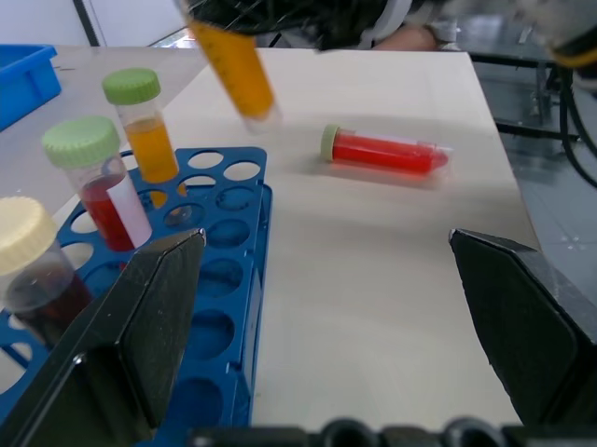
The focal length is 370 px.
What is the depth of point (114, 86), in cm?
23.5
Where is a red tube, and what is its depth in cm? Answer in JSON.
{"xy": [407, 155], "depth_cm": 32.7}
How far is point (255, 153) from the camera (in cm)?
29.8
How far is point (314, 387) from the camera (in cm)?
19.6
